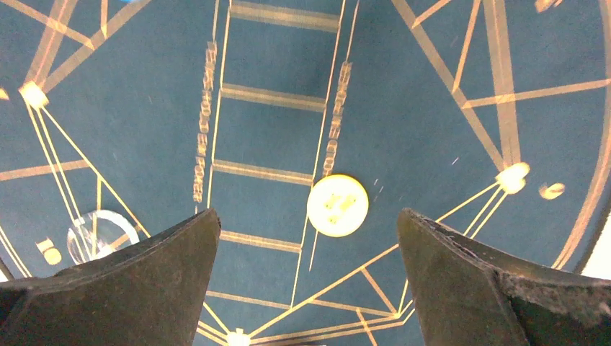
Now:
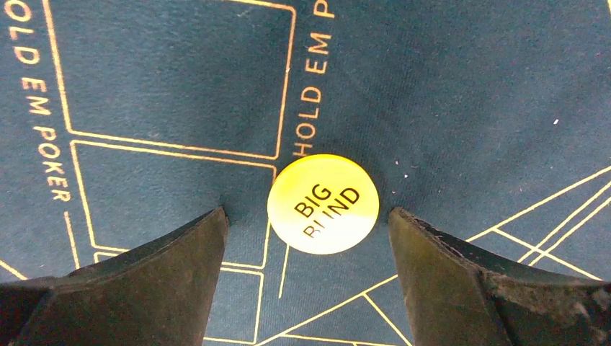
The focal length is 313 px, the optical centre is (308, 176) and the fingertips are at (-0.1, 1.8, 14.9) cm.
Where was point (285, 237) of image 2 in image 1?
[316, 225]
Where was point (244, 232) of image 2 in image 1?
[292, 222]
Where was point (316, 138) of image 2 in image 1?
[334, 166]
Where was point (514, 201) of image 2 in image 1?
[442, 206]
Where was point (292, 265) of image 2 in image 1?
[318, 245]
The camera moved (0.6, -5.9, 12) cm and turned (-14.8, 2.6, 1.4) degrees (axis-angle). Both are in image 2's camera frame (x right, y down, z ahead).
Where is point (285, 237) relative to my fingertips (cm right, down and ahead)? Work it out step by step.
Same point in image 1: (316, 225)
Lens distortion: small
Corrected for the turn = (316, 225) rotated by (14.8, -2.6, -1.4) degrees = (302, 144)
Parallax in y = 144 - 237 = -93 px
Pixels from centre = 144 - 176 = -32 px
Depth = (focal length * move down - pixels from centre * move ahead) / parallax = (313 * (-5.9) - (-32) * 12) / (-93) = (-1846.7 - (-384)) / (-93) = -1462.7 / (-93) = 15.7 cm
Right of the camera = (x - centre x) * depth / focal length = (285 - 308) * 15.7 / 313 = -1.2 cm
Down from the camera = (y - centre y) * depth / focal length = (237 - 176) * 15.7 / 313 = 3.1 cm
Offset = (right, down, depth) - fingertips = (-1.2, 3.1, 15.7) - (-0.1, 1.8, 14.9) = (-1.1, 1.3, 0.8) cm
Would the fingertips close on that exact spot? maybe
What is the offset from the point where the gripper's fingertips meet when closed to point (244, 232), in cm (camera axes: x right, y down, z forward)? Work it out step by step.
Same point in image 1: (292, 222)
Lens distortion: small
Corrected for the turn = (292, 222) rotated by (14.8, -2.6, -1.4) degrees = (278, 141)
Parallax in y = 141 - 232 = -91 px
Pixels from centre = 141 - 176 = -35 px
Depth = (focal length * move down - pixels from centre * move ahead) / parallax = (313 * (-5.9) - (-35) * 12) / (-91) = (-1846.7 - (-420)) / (-91) = -1426.7 / (-91) = 15.7 cm
Right of the camera = (x - centre x) * depth / focal length = (244 - 308) * 15.7 / 313 = -3.2 cm
Down from the camera = (y - centre y) * depth / focal length = (232 - 176) * 15.7 / 313 = 2.8 cm
Offset = (right, down, depth) - fingertips = (-3.2, 2.8, 15.7) - (-0.1, 1.8, 14.9) = (-3.1, 1.0, 0.8) cm
Would the fingertips close on that exact spot? maybe
